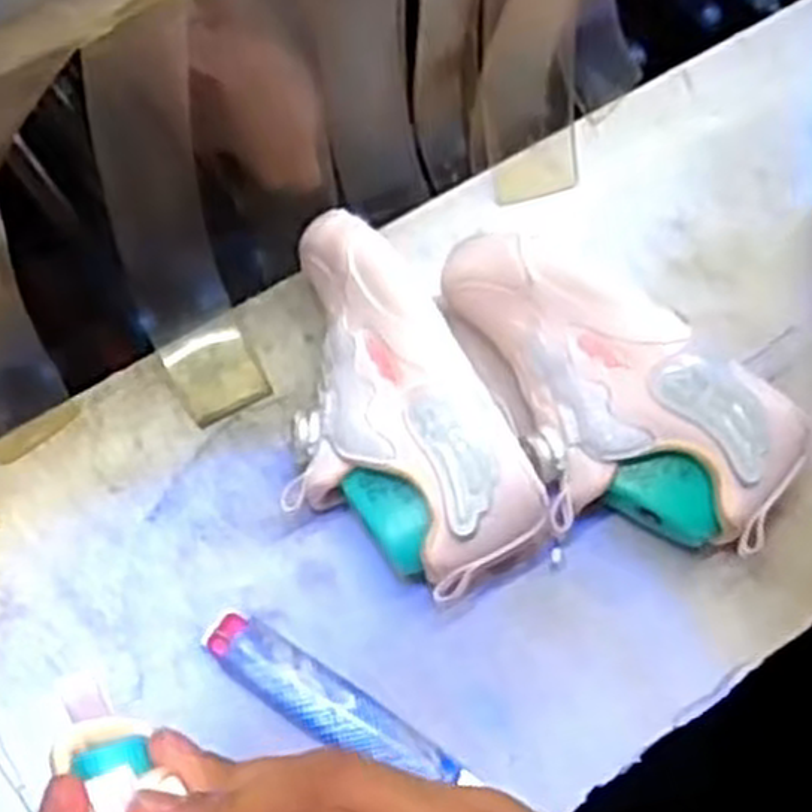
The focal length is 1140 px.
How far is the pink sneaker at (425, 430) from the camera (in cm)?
52.2
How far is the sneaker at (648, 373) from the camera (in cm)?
52.5
